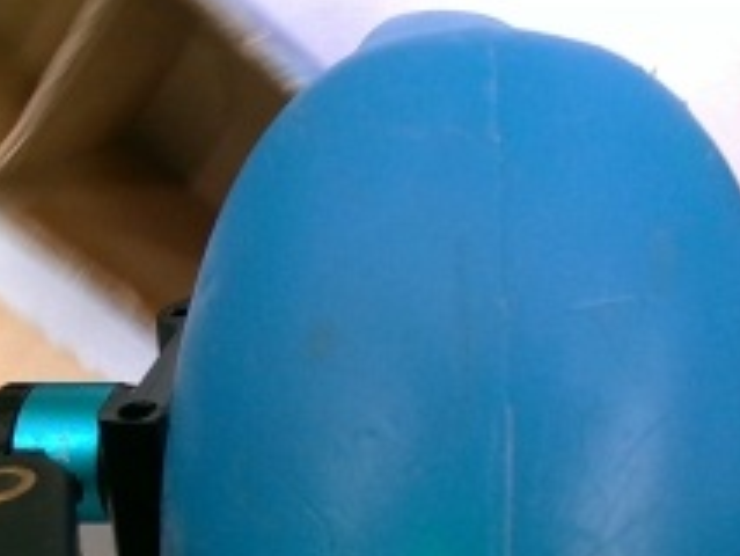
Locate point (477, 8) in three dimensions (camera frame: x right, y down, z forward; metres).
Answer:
(0.054, -0.134, 0.387)

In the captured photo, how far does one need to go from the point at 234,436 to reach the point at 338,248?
20 millimetres

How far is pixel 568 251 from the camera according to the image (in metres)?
0.07

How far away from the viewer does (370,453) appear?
0.07 metres

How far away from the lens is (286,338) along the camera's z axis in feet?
0.23

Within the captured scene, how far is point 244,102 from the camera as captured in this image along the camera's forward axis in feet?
1.30

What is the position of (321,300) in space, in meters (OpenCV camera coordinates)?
(-0.005, 0.002, 0.071)

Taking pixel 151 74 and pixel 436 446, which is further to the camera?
pixel 151 74

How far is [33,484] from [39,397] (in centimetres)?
2.0

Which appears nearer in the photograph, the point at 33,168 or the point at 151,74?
the point at 33,168

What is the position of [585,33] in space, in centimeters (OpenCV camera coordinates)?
(10.8, -12.3, 38.8)

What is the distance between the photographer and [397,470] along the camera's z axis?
64 millimetres

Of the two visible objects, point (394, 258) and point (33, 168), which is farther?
point (33, 168)

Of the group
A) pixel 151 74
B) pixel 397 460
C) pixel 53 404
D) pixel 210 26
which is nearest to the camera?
pixel 397 460

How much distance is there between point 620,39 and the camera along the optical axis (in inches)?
15.32

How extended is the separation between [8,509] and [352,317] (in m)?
0.04

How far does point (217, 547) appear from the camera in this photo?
67mm

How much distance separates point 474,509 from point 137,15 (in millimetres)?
265

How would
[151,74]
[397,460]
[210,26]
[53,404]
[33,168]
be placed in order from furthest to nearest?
[210,26] > [151,74] > [33,168] > [53,404] > [397,460]

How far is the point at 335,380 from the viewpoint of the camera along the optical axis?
6.8cm

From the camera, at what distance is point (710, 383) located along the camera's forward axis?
2.68 inches

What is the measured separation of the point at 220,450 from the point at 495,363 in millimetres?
27
